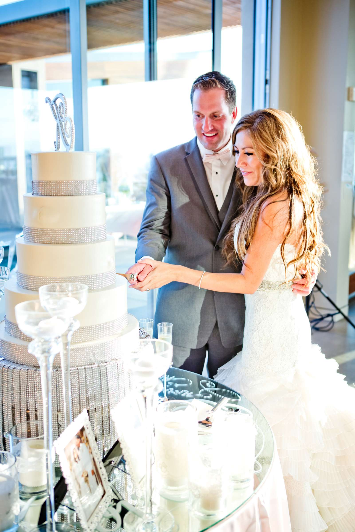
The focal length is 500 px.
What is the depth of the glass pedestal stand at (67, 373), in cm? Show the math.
Opposite edges: (73, 319), (65, 426)
Physical span ≈ 24.3 cm
Span in the image = √((73 − 65)² + (426 − 319)²) = 107 px
Depth = focal length × physical span ÷ span in the image = 500 × 24.3 ÷ 107 = 113.6 cm
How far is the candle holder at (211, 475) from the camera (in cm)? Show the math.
Opposite edges: (208, 433), (212, 516)
Physical span ≈ 18.8 cm
Span in the image = √((212 − 208)² + (516 − 433)²) = 83 px
Depth = focal length × physical span ÷ span in the image = 500 × 18.8 ÷ 83 = 113.3 cm
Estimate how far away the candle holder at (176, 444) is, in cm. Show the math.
Opposite edges: (176, 399), (176, 500)
Physical span ≈ 23.7 cm
Span in the image = 500 − 399 = 101 px
Depth = focal length × physical span ÷ span in the image = 500 × 23.7 ÷ 101 = 117.3 cm
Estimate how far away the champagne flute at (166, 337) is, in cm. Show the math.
Opposite edges: (164, 322), (164, 400)
Physical span ≈ 26.4 cm
Span in the image = 400 − 322 = 78 px
Depth = focal length × physical span ÷ span in the image = 500 × 26.4 ÷ 78 = 169.2 cm
